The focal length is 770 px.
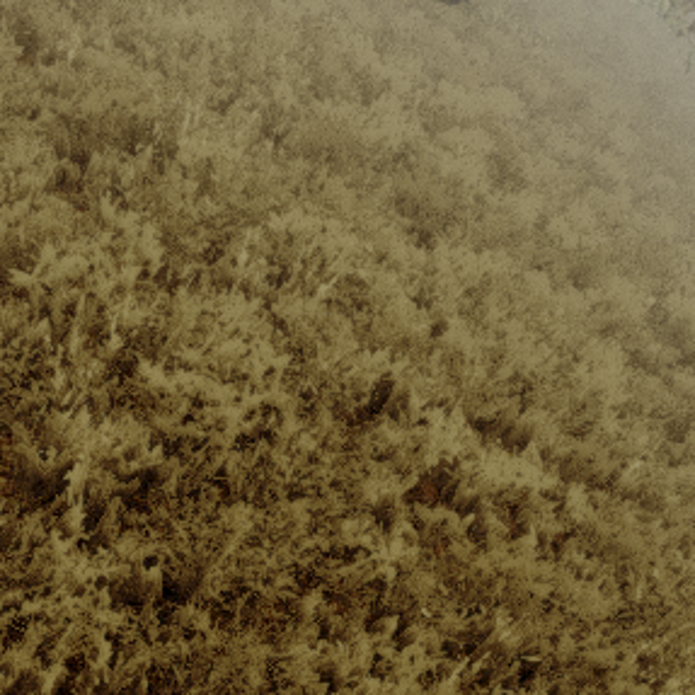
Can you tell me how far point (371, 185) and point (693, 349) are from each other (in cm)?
361

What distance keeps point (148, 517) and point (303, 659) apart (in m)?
1.10

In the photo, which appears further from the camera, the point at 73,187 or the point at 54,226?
the point at 73,187

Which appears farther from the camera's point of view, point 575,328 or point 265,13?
point 265,13

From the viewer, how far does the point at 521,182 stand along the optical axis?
963 cm

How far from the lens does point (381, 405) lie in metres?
5.31

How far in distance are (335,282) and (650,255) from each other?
5.14m

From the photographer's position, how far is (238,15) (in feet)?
26.9

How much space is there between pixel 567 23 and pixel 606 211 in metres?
9.70

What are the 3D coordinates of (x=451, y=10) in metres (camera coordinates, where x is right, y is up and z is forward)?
(1.61, 4.96, 12.04)

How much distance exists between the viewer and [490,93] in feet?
35.0

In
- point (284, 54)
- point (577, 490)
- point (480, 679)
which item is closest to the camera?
point (480, 679)

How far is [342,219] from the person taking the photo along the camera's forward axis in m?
5.85

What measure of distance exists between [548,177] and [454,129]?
1.54 meters

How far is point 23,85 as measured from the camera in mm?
5141

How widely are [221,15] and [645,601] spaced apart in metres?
6.32

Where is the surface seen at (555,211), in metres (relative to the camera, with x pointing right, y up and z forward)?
(2.37, 1.48, 8.74)

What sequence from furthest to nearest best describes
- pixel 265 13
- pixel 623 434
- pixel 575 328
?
pixel 265 13, pixel 575 328, pixel 623 434

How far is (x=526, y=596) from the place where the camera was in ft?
13.1

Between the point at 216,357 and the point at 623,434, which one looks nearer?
the point at 216,357

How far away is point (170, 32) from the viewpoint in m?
7.30

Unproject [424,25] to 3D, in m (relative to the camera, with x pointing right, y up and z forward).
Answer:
(1.18, 4.62, 11.72)

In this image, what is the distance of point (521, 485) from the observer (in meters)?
4.79
